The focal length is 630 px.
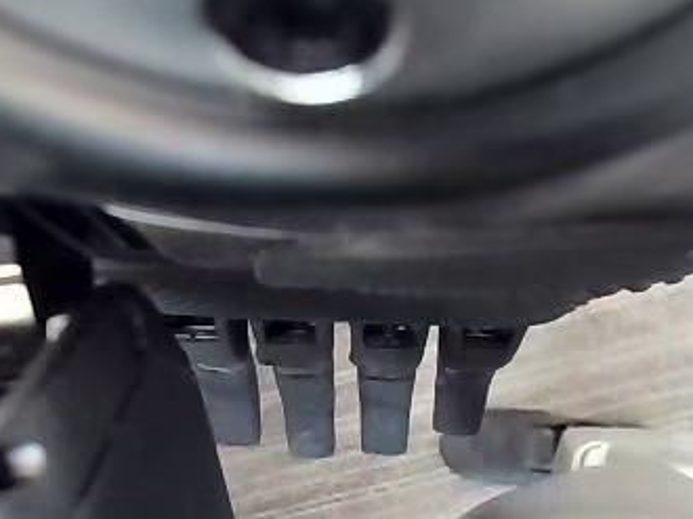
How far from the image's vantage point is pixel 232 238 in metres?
0.068

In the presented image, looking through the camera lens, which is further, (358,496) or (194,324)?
(358,496)

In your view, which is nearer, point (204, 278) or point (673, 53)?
point (673, 53)

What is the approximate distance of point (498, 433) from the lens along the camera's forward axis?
0.546 meters

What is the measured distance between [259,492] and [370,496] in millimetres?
110

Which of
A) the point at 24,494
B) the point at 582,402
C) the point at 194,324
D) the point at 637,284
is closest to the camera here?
the point at 24,494

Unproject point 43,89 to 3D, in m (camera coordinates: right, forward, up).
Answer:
(-0.023, 0.052, 0.012)

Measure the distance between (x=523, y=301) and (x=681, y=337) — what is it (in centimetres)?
52.3

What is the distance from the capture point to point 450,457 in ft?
1.811

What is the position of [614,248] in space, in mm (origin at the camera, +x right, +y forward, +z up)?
(29, 69, 1)

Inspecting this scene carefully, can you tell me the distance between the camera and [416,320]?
0.098m

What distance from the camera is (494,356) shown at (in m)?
0.136

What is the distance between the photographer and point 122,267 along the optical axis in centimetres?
7.6

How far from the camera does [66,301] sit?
6.5cm

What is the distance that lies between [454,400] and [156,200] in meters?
0.115

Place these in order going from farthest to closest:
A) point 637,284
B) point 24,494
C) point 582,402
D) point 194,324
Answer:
point 582,402, point 194,324, point 637,284, point 24,494

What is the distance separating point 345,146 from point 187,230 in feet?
0.066

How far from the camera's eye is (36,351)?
59 millimetres

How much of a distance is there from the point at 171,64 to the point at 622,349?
0.558 meters

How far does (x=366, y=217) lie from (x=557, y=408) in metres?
0.532

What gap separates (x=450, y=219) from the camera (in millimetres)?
63

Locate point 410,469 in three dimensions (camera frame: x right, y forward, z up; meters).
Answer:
(0.059, 0.561, -0.194)
